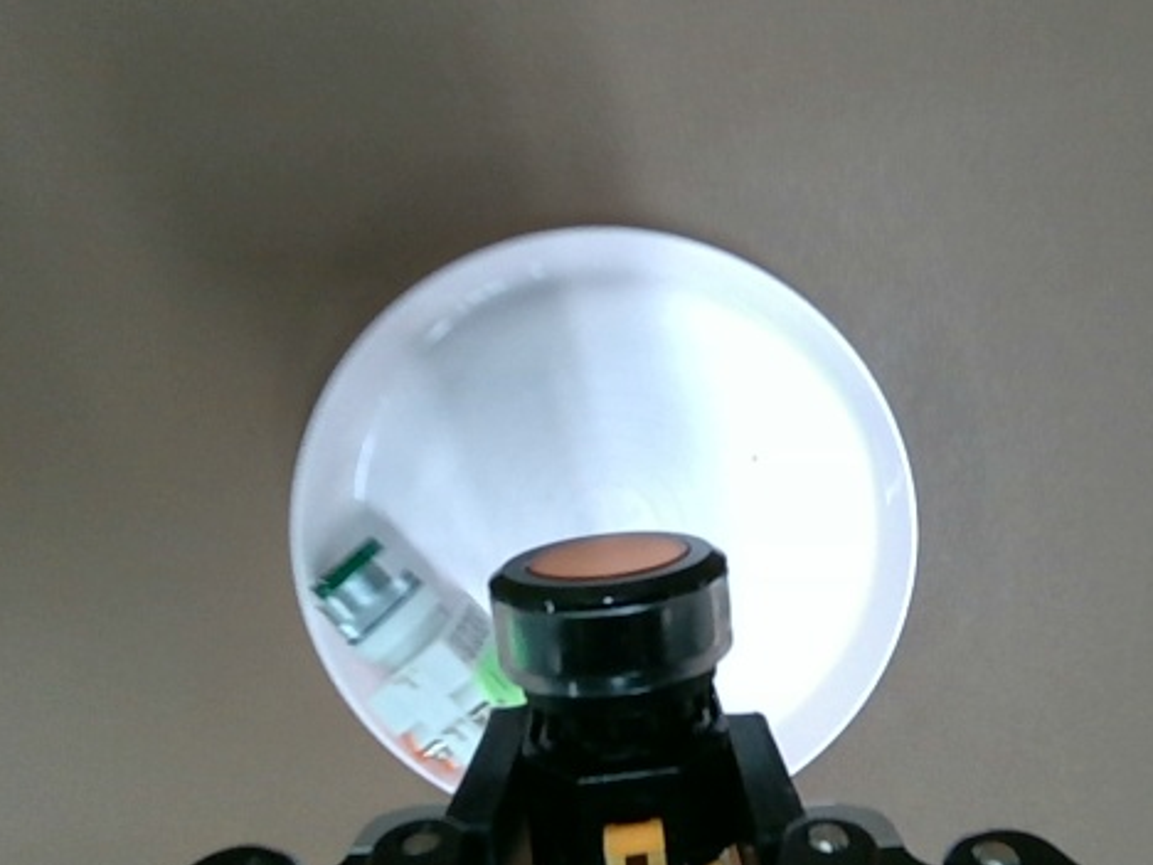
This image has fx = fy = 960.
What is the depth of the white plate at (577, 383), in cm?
28.3
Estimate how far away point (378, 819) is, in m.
0.311
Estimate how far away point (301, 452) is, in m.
0.277
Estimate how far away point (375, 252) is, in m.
0.285
